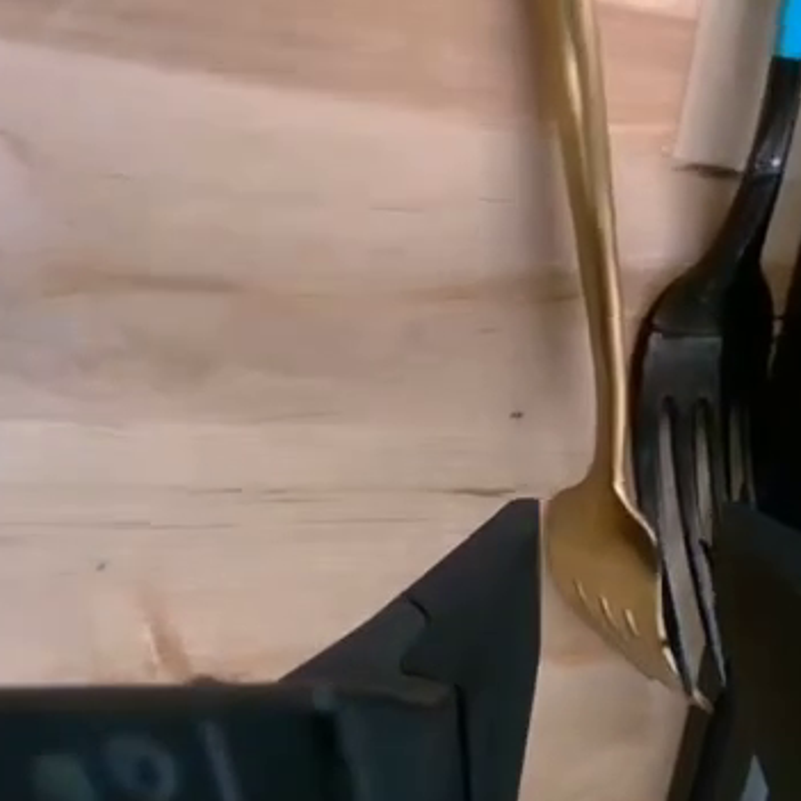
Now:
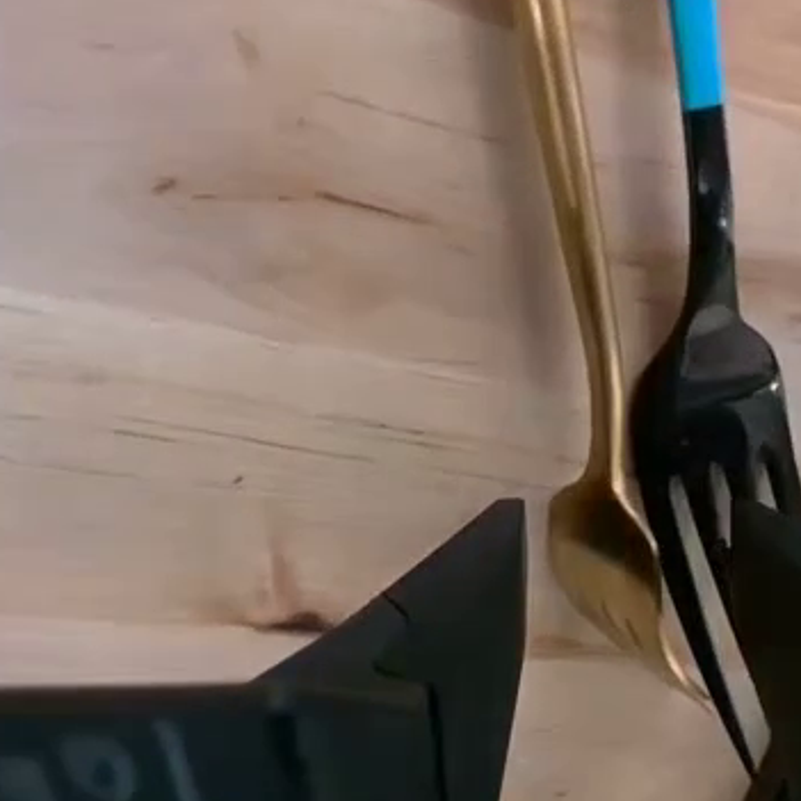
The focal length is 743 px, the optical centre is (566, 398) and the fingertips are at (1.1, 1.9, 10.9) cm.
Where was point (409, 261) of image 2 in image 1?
[233, 329]
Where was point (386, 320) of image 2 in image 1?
[223, 389]
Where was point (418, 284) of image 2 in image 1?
[248, 349]
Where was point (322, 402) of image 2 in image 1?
[178, 477]
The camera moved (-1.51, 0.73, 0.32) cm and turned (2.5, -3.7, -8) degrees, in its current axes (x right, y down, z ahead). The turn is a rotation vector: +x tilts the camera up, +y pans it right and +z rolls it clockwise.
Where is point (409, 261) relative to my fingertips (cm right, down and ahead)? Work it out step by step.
Match in image 1: (233, 329)
Lens distortion: small
With the camera's turn undone = (233, 329) rotated by (-2.5, 3.7, 8) degrees = (300, 322)
Shift in x = 300 - 409 = -109 px
Pixels from centre = 300 - 566 = -266 px
Depth = (focal length · move right - pixels from centre · move ahead) / shift = (743 · (-1.51) - (-266) · 0.32) / (-109) = (-1121.93 - (-85.12)) / (-109) = -1036.81 / (-109) = 9.5 cm
Right of the camera = (x - centre x) · depth / focal length = (409 - 566) · 9.5 / 743 = -2.0 cm
Down from the camera = (y - centre y) · depth / focal length = (261 - 398) · 9.5 / 743 = -1.8 cm
Offset = (right, down, depth) - fingertips = (-2.0, -1.8, 9.5) - (1.1, 1.9, 10.9) = (-3.1, -3.7, -1.4) cm
If I closed now, would that point be between the fingertips? no
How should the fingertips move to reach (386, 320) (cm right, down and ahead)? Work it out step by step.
Match in image 1: (223, 389)
Lens distortion: small
With the camera's turn undone = (223, 389) rotated by (-2.5, 3.7, 8) degrees = (282, 378)
Shift in x = 282 - 386 = -104 px
Pixels from centre = 282 - 566 = -284 px
Depth = (focal length · move right - pixels from centre · move ahead) / shift = (743 · (-1.51) - (-284) · 0.32) / (-104) = (-1121.93 - (-90.88)) / (-104) = -1031.05 / (-104) = 9.9 cm
Right of the camera = (x - centre x) · depth / focal length = (386 - 566) · 9.9 / 743 = -2.4 cm
Down from the camera = (y - centre y) · depth / focal length = (320 - 398) · 9.9 / 743 = -1.0 cm
Offset = (right, down, depth) - fingertips = (-2.4, -1.0, 9.9) - (1.1, 1.9, 10.9) = (-3.5, -2.9, -1.0) cm
If I closed now, would that point be between the fingertips? no
